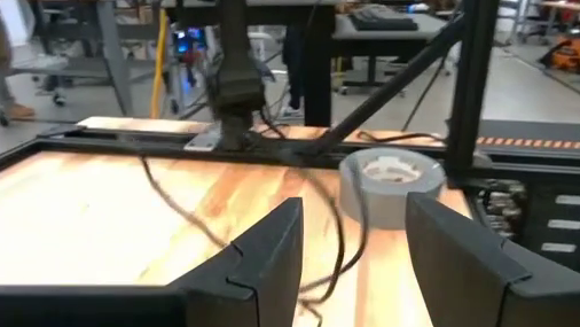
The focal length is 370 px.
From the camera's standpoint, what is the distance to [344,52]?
927 millimetres

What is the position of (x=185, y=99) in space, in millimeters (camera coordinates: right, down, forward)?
(-919, -571, 3345)

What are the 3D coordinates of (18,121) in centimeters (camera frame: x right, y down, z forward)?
(-214.8, -34.1, 309.6)

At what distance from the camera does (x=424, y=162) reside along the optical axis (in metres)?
0.496

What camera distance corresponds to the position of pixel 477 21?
0.453 metres

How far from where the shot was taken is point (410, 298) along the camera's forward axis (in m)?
0.352

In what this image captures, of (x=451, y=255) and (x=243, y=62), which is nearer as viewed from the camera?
(x=451, y=255)

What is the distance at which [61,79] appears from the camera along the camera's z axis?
12.143 ft

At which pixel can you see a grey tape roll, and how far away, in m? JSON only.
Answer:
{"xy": [391, 184], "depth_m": 0.452}

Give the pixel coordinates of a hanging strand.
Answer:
(341, 247)

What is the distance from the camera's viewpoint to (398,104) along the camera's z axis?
10.361ft

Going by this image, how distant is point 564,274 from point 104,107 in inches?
144.80

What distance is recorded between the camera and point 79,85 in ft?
12.955

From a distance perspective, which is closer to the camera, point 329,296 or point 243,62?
point 329,296

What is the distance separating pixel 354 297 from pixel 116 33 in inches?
105.88

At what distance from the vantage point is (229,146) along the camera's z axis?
0.636 metres

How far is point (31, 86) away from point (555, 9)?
6.201 metres

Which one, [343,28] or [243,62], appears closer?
[243,62]

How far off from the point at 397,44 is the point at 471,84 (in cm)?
43.9
